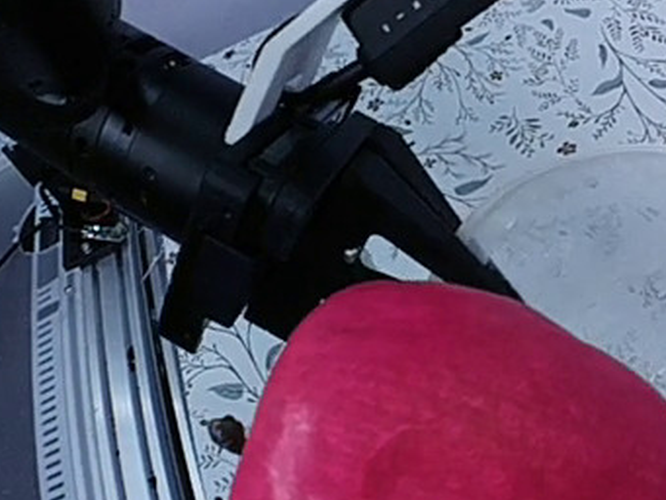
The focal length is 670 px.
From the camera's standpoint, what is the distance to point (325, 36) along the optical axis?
18.2cm

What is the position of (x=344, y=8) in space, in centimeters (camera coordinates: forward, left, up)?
(16.6, -0.2, 6.3)

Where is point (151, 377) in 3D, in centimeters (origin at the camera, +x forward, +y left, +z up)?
(55.3, 15.7, -11.0)

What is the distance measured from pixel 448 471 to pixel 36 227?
2.491 ft

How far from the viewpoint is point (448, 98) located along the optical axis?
0.637m

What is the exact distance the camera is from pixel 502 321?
8.0cm

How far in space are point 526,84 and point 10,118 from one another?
0.528 meters

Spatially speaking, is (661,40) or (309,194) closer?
(309,194)

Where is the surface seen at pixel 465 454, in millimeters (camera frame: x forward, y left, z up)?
(67, -13, -22)

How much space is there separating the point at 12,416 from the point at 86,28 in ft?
1.721

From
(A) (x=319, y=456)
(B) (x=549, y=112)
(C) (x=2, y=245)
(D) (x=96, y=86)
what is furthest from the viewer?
(C) (x=2, y=245)

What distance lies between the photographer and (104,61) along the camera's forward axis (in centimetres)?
18.6

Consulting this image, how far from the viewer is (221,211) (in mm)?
167

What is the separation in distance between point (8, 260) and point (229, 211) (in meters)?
0.652

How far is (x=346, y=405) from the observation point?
0.233ft

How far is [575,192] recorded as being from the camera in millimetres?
397

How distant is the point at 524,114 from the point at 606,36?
5.62 inches

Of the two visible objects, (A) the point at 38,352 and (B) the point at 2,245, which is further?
(B) the point at 2,245

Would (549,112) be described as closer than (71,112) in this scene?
No

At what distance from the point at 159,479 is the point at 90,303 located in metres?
0.210

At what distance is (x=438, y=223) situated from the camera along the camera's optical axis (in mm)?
198

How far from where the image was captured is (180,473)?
1.622ft

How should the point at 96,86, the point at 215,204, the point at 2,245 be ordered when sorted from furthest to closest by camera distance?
the point at 2,245, the point at 96,86, the point at 215,204
